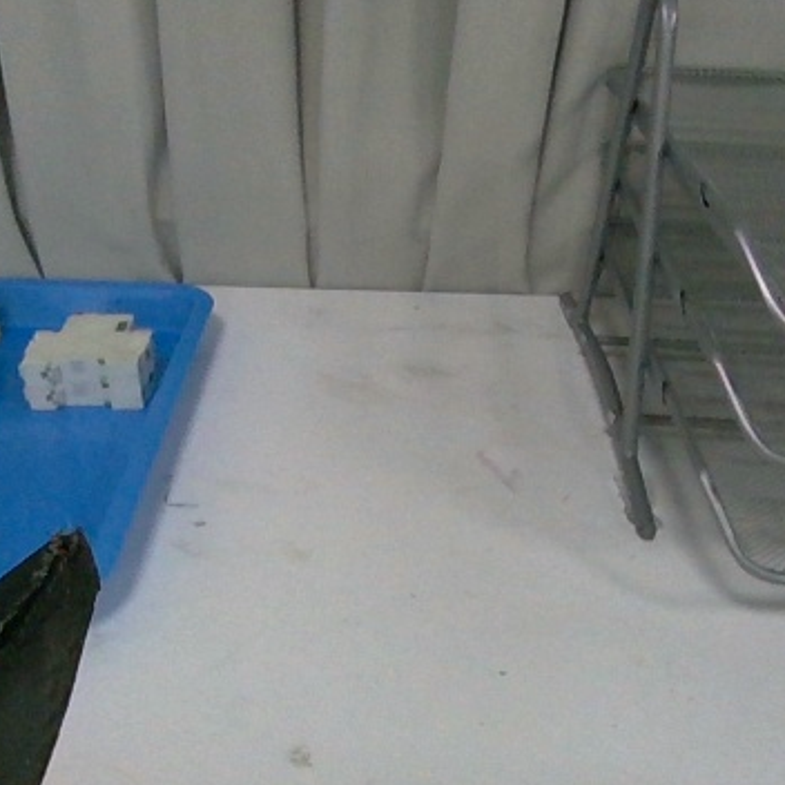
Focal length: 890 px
After spinning the image a full circle, would the white component lie right or left of centre?
=> left
Which side of the photo is the white component on, right or left?
=> left
